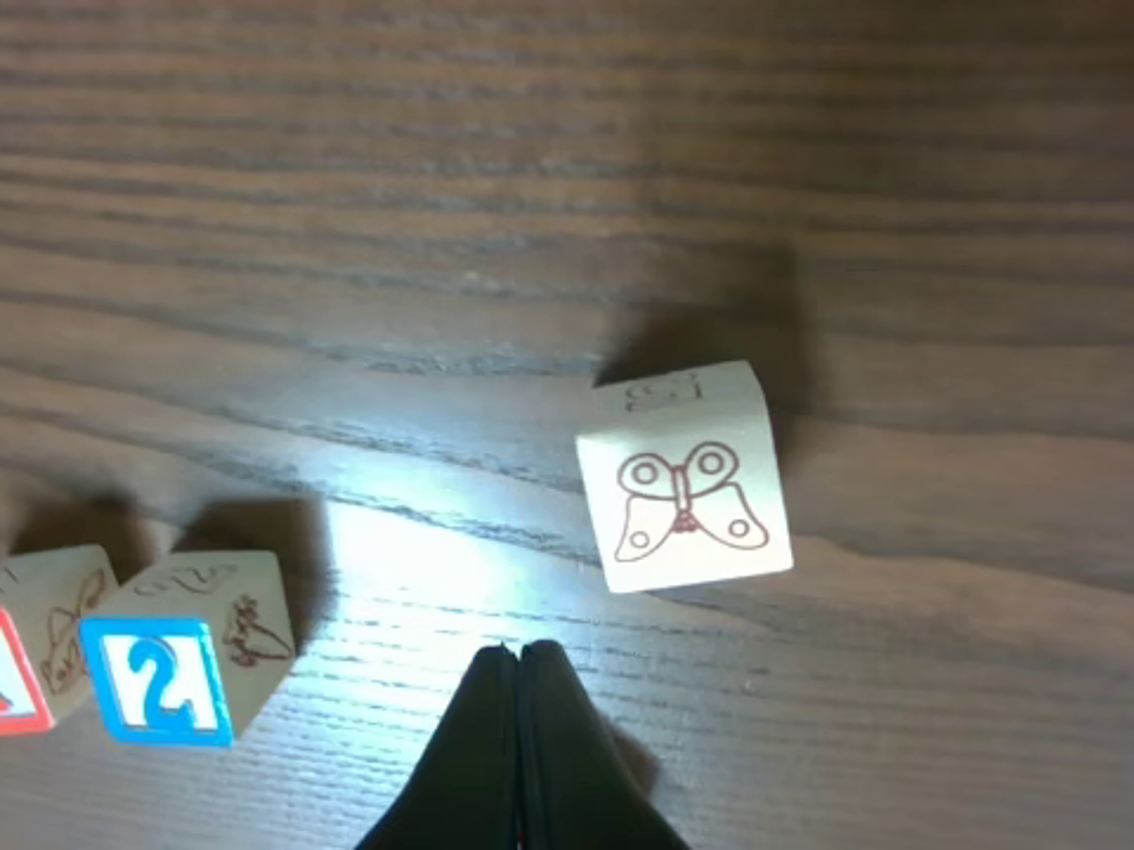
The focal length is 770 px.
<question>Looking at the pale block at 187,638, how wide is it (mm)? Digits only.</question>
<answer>43</answer>
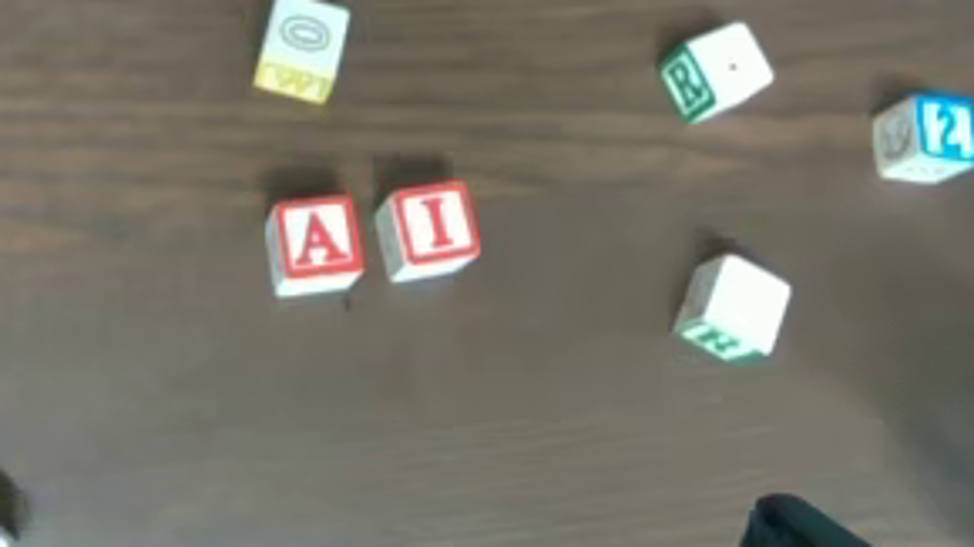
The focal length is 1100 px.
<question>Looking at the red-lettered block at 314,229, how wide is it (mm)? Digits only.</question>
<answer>33</answer>
